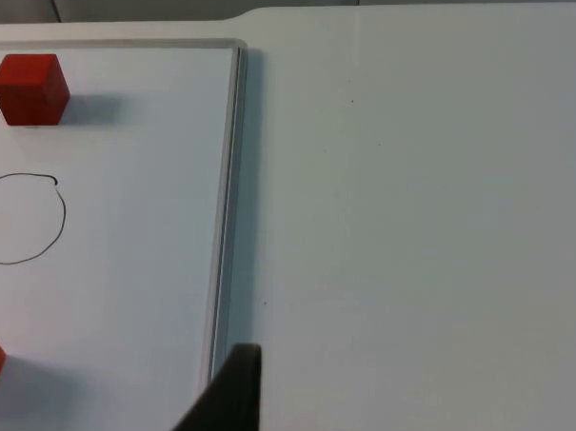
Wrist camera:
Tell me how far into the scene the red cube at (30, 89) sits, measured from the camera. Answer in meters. approx. 0.545 meters
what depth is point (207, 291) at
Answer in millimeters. approx. 447 millimeters
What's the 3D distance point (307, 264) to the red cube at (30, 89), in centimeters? approx. 30.8 centimeters
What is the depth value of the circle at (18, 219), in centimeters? approx. 49.6 centimeters
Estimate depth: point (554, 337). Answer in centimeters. approx. 42.0 centimeters
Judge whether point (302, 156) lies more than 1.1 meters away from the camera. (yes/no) no
